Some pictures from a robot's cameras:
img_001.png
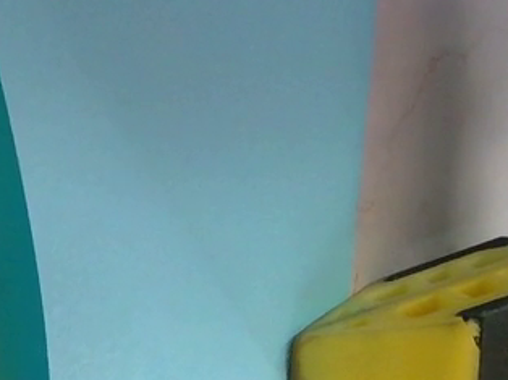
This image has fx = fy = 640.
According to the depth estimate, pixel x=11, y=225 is 8.5 cm from the camera.
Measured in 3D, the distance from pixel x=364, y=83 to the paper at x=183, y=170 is 6.1 cm.
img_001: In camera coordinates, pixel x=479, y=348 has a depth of 12.0 cm.
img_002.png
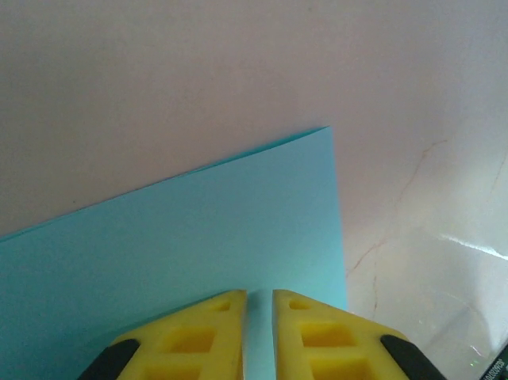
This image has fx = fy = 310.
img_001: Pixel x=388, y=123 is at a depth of 16.5 cm.
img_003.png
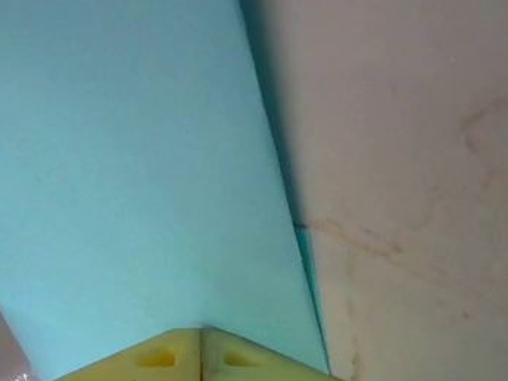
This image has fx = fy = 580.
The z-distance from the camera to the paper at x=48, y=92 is 8.5 cm.
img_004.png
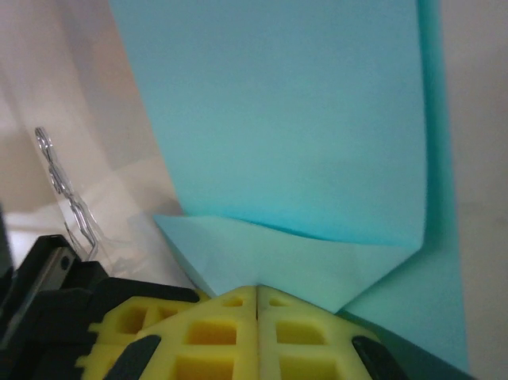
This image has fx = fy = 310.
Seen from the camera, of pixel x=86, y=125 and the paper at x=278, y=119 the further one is pixel x=86, y=125.
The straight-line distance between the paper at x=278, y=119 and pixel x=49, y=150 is 44.1 cm.
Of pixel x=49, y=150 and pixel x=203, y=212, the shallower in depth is pixel x=203, y=212.
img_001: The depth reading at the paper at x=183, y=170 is 11.0 cm.
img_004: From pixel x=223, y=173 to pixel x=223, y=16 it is 4.2 cm.
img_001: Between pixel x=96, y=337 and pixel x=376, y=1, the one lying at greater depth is pixel x=376, y=1.
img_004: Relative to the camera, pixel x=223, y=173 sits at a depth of 9.4 cm.
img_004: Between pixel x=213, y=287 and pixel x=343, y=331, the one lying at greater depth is pixel x=213, y=287.
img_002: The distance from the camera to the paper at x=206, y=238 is 8.8 cm.
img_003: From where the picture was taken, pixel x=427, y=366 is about 6.6 cm away.
